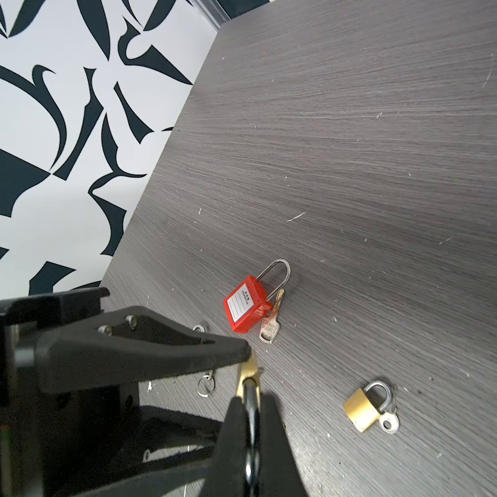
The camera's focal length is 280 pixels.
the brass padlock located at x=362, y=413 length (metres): 0.036
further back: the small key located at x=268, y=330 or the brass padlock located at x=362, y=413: small key
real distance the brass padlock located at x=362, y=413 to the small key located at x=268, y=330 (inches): 4.3
